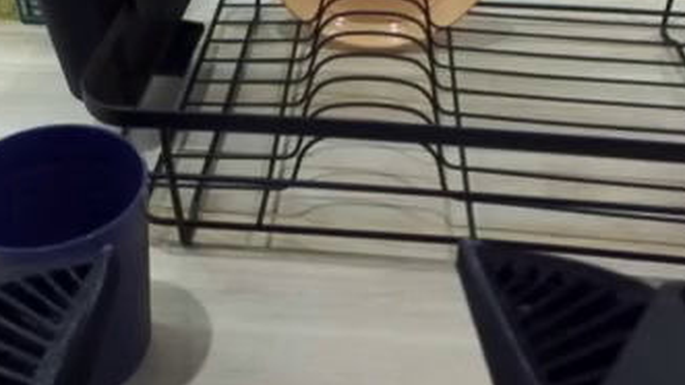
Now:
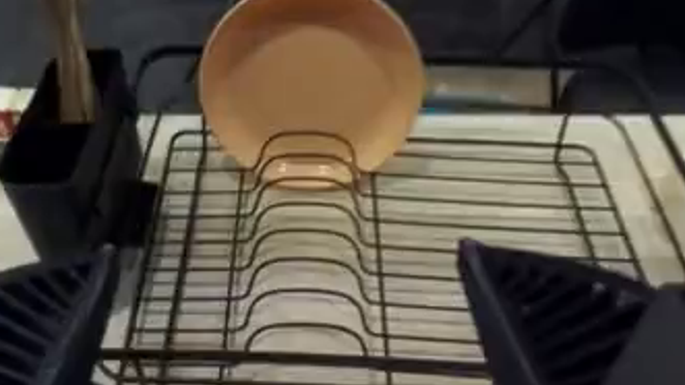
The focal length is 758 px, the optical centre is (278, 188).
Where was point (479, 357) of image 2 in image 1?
[579, 203]
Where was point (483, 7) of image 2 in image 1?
hidden
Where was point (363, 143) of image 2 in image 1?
out of view
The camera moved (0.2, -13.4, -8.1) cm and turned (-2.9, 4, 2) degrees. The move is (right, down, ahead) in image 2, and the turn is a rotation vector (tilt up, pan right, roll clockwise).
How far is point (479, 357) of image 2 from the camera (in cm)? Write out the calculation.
In image 1: (579, 203)
Lens distortion: small
Corrected for the turn = (579, 203) rotated by (2.9, -4, -2) degrees = (519, 155)
Parallax in y = 155 - 357 = -202 px
Pixels from centre = 155 - 188 = -33 px
Depth = (focal length * move down - pixels from centre * move ahead) / parallax = (758 * (-13.4) - (-33) * (-8.1)) / (-202) = (-10157.2 - 267.3) / (-202) = -10424.5 / (-202) = 51.6 cm
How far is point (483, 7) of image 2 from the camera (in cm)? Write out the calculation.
In image 1: hidden, so can't triangulate
Depth ≈ 252.1 cm
